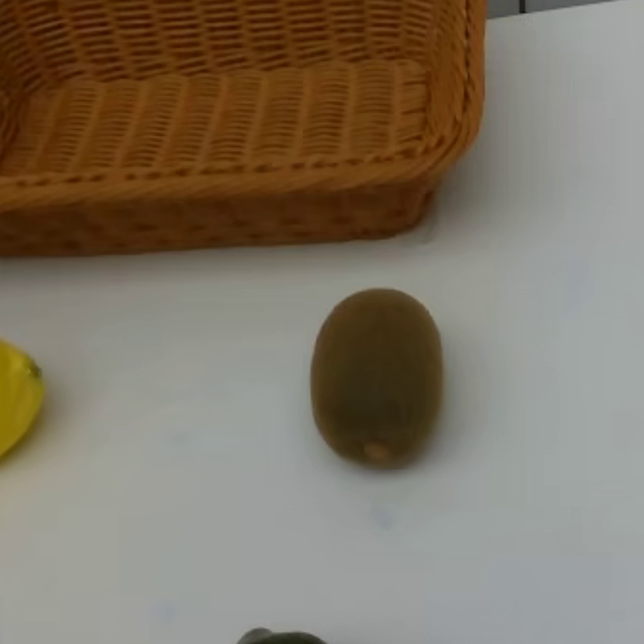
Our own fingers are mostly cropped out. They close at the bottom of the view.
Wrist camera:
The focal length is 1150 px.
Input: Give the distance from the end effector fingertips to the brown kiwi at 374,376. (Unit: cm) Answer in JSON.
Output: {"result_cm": 32.4}
